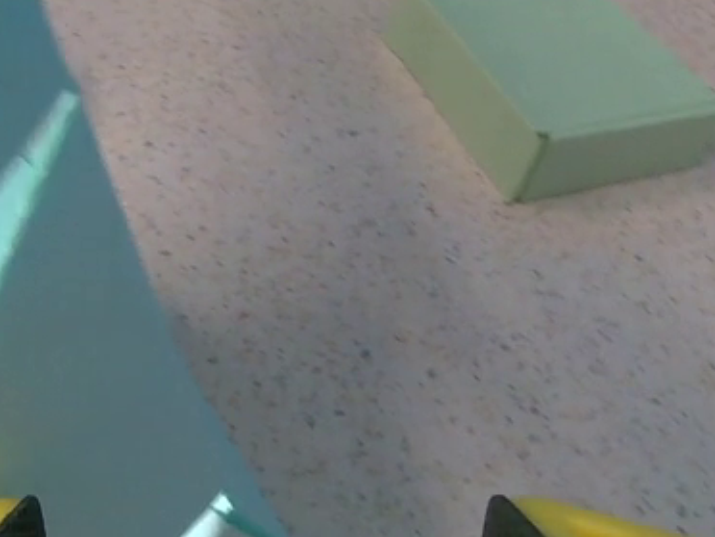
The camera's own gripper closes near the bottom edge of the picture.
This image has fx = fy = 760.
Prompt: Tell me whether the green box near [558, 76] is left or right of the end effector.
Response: right

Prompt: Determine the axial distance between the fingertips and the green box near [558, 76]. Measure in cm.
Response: 29.9

